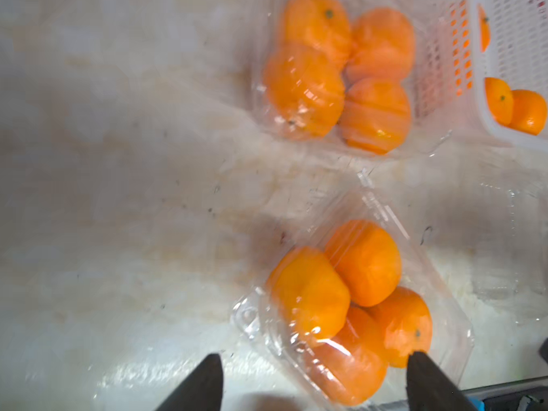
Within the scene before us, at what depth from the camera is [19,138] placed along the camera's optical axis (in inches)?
8.13

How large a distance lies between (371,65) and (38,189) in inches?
11.19

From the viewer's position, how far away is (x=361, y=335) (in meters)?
0.21

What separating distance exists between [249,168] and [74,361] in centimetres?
18.1

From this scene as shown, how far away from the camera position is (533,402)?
1.152ft

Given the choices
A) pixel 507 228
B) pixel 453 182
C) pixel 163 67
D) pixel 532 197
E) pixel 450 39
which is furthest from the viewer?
pixel 532 197

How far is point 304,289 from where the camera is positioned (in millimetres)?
195

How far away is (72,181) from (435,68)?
35.8 cm

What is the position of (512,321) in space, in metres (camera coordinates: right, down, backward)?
(0.395, 0.180, -0.392)

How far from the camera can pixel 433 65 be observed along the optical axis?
0.976 feet

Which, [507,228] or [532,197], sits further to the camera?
[532,197]

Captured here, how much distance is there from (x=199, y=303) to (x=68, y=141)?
14.4 cm

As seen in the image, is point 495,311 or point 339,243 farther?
point 495,311

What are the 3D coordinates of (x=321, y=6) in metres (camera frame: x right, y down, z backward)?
(0.042, -0.161, -0.237)

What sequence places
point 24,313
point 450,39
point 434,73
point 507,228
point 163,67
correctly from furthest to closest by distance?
point 507,228 → point 434,73 → point 450,39 → point 163,67 → point 24,313

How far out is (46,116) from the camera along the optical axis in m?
0.21

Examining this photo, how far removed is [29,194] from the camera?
0.674 ft

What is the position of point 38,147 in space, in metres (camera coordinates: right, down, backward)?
(-0.155, -0.036, -0.209)

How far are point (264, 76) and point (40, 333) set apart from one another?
0.23 m

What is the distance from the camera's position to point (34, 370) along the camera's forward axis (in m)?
0.20

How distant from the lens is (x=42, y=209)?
20.7 cm

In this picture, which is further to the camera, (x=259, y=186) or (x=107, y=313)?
(x=259, y=186)

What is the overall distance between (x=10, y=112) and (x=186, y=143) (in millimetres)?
104
